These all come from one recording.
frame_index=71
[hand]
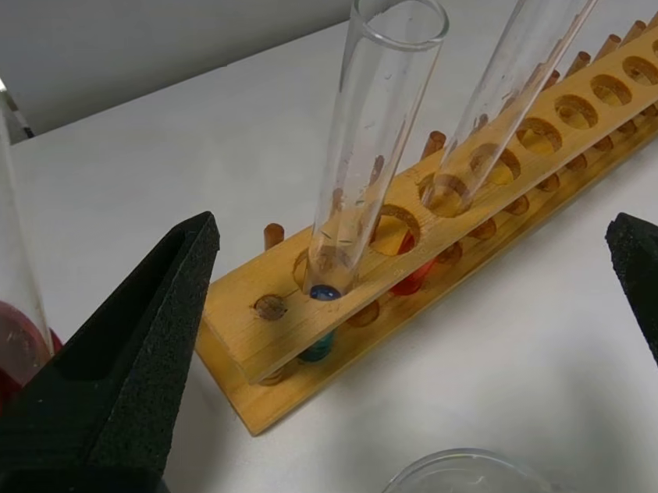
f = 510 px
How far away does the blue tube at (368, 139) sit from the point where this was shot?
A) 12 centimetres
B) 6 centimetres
A)
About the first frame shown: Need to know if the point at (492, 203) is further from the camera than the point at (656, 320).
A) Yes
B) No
A)
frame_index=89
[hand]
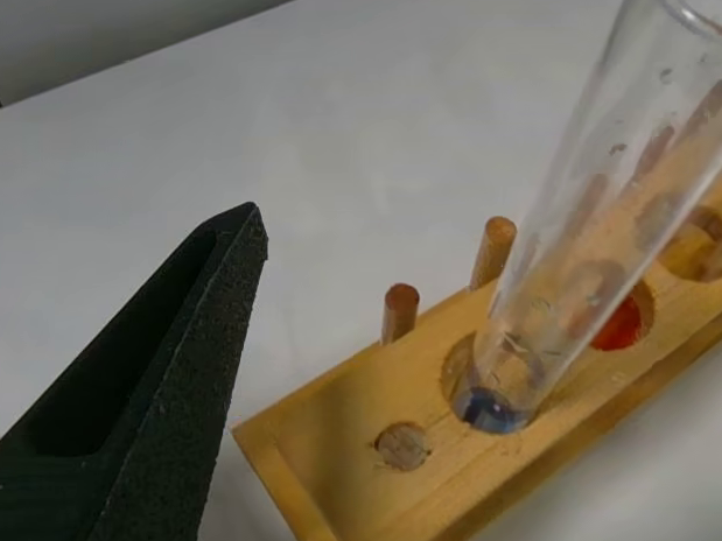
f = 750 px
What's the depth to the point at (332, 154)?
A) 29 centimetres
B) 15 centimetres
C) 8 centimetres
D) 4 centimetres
A)
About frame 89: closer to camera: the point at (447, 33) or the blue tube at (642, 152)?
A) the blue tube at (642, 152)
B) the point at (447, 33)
A)
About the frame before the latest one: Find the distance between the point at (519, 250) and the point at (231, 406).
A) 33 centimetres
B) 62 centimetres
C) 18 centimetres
C)
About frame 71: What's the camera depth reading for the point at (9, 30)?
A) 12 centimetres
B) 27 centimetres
B)
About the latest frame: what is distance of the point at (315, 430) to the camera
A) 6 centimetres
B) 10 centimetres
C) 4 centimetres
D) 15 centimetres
D)
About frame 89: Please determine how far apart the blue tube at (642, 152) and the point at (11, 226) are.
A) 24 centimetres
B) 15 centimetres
A)
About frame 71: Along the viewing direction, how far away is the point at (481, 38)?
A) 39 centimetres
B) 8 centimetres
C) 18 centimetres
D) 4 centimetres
A)
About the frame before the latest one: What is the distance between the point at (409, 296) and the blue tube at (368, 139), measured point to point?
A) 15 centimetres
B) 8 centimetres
A)
